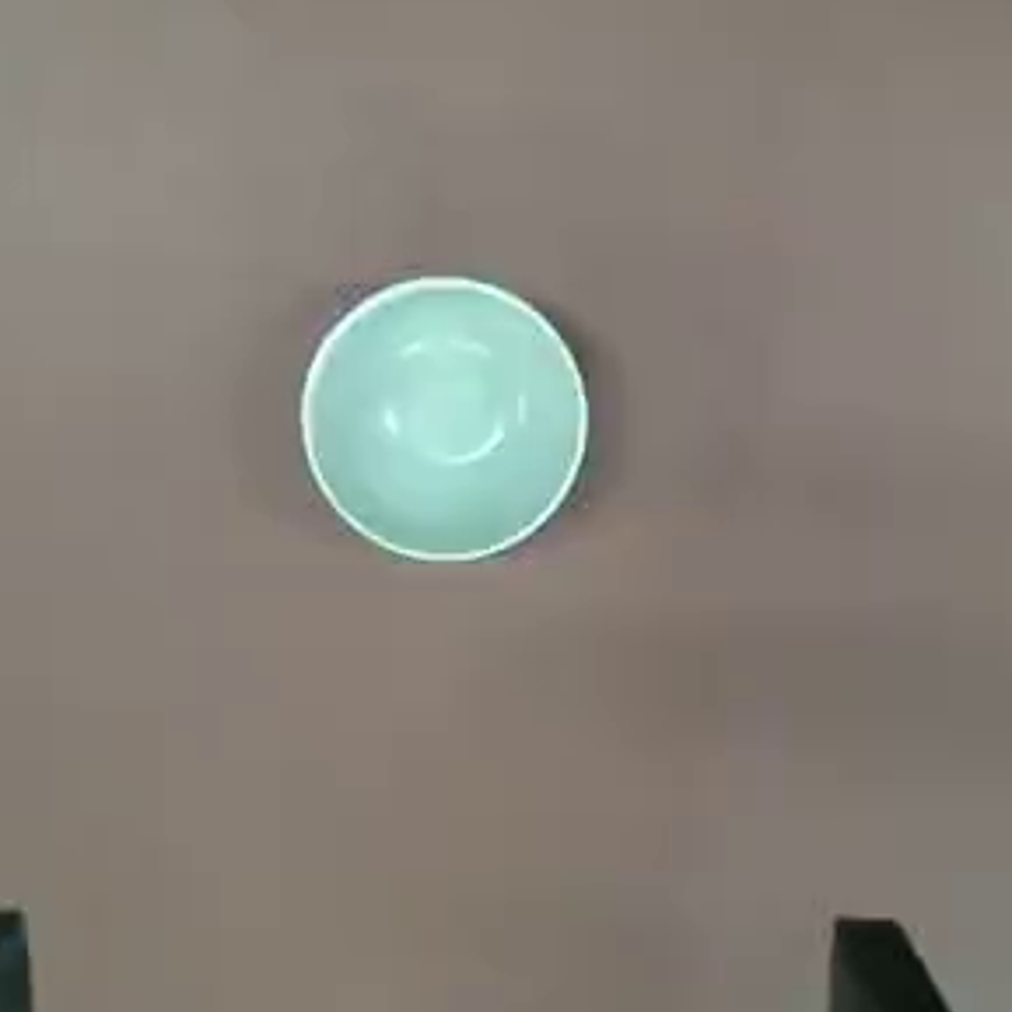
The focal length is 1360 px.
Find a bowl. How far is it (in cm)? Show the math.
Position in the image: (442, 421)
Opposite edges: (299, 420), (590, 420)
Size in pixels = 590 − 299 = 291 px
Actual size ≈ 12.7 cm
Depth = focal length × actual size / size in pixels = 1360 × 12.7 / 291 = 59.4 cm
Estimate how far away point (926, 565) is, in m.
0.639
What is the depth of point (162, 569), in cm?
64.3
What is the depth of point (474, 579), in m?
0.643
